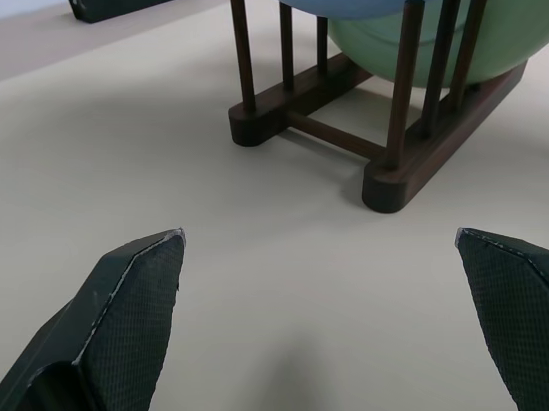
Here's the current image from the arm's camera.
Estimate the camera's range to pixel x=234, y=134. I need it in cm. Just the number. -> 25.2
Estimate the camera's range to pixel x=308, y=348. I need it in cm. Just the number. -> 14.1
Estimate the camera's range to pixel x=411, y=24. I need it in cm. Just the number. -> 15.3
